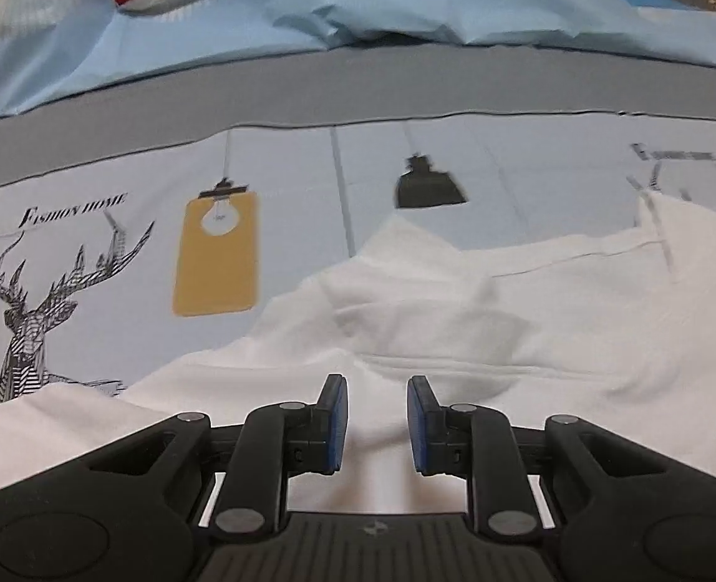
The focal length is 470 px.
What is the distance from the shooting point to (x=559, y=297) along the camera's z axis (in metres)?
0.259

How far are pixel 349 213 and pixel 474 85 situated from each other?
23.7cm

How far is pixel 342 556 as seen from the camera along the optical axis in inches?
2.16

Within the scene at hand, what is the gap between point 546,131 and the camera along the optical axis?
41.0 centimetres

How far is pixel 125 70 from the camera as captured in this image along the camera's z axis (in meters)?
0.489

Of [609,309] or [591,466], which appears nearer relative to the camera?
[591,466]

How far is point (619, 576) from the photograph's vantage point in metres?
0.045

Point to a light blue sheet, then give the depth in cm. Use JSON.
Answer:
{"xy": [330, 0], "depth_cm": 47.7}

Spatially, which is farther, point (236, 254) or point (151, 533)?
point (236, 254)

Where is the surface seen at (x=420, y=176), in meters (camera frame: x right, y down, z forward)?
(0.051, -0.094, 0.373)

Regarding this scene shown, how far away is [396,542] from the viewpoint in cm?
5.7

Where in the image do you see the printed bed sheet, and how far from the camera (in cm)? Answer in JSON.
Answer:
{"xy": [100, 244], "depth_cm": 33.7}

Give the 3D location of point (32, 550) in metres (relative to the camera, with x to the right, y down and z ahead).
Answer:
(-0.046, 0.037, 0.046)

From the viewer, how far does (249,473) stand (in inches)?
2.95

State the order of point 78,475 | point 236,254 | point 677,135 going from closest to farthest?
point 78,475
point 236,254
point 677,135

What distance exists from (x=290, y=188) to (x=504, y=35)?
36.6 centimetres

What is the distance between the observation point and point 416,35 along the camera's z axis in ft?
1.671

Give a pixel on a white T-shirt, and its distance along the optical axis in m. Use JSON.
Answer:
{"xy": [611, 331], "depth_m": 0.241}

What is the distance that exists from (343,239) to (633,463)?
278 mm

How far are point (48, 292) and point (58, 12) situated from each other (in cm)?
43.1
